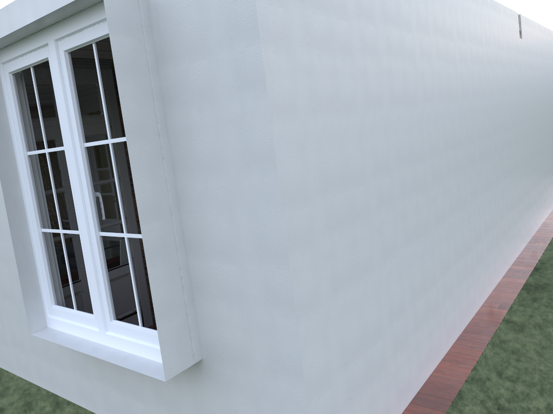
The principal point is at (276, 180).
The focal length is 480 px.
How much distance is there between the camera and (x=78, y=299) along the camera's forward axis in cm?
449

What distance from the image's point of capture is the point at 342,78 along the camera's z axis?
2.61 metres

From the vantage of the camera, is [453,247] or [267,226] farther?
[453,247]

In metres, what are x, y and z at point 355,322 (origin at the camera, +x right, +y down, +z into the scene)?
(0.44, 0.78, 2.63)

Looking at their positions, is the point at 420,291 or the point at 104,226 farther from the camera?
the point at 104,226

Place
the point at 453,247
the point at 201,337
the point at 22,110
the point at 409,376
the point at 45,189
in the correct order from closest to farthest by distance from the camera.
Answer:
the point at 201,337 < the point at 409,376 < the point at 22,110 < the point at 453,247 < the point at 45,189

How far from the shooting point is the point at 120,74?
7.62ft

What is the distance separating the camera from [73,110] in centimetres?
284

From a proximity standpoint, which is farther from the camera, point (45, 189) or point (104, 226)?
point (104, 226)

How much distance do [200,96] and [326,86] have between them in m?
0.65

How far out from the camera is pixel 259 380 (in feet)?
7.94

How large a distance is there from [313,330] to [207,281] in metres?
0.62

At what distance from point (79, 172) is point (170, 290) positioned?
978 millimetres

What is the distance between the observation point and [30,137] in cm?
345

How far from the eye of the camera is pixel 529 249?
19.6ft

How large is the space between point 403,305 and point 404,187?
30.8 inches

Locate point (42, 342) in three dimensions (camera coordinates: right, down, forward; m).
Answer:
(-1.91, 1.32, 3.91)

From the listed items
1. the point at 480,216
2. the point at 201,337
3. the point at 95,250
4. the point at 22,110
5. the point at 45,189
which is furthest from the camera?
the point at 480,216

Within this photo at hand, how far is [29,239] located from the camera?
341cm

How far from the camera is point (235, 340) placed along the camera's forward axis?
249 centimetres

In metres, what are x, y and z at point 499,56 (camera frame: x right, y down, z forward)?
(2.53, -1.41, 5.42)

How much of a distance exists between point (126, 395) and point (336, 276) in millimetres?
1806

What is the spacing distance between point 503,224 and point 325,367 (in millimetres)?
3689
